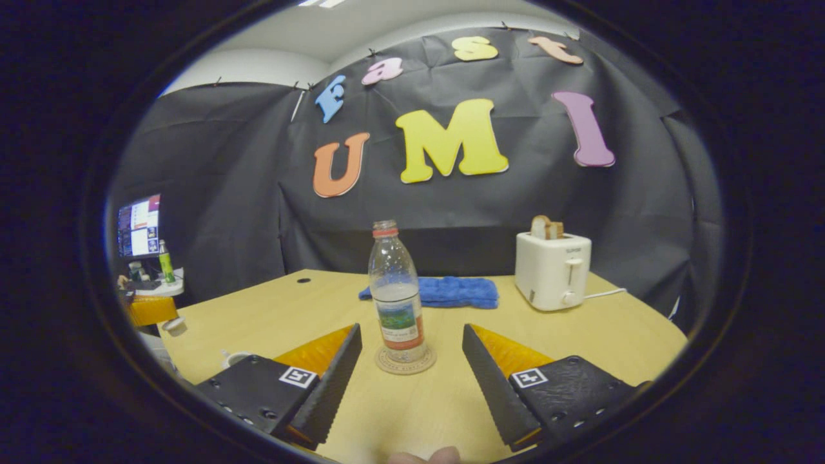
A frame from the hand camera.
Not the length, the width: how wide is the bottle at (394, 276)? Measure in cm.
5.7

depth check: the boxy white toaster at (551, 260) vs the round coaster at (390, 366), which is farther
boxy white toaster

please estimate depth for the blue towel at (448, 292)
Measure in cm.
50.1

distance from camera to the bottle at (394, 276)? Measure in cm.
23.2

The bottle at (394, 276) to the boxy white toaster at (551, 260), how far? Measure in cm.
30.2

